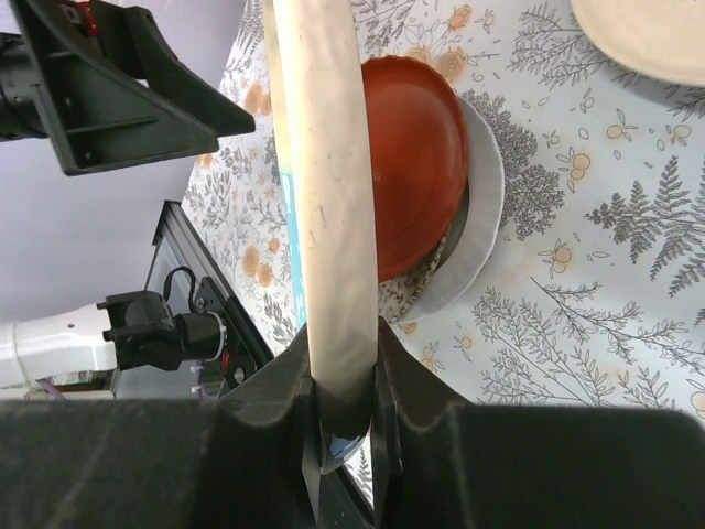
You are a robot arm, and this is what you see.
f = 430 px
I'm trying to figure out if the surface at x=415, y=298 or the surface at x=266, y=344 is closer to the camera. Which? The surface at x=415, y=298
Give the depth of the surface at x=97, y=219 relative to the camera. Around 71.7cm
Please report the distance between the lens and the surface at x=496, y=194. Around 27.4cm
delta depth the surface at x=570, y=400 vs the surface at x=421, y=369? Around 17.2cm
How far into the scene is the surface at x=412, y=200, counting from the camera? Around 30.8cm
